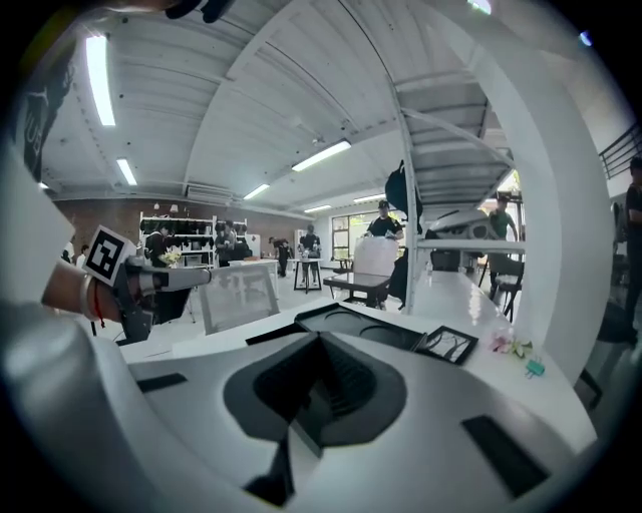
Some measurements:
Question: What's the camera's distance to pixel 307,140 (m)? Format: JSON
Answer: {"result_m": 2.318}

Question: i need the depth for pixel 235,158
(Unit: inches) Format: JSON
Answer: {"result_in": 101.7}

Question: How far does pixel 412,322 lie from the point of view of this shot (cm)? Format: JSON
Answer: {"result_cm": 43.1}

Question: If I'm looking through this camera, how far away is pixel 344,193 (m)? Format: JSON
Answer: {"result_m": 4.447}

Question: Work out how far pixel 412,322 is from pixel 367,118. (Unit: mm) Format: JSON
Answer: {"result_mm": 2693}

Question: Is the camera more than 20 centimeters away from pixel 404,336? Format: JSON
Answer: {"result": true}

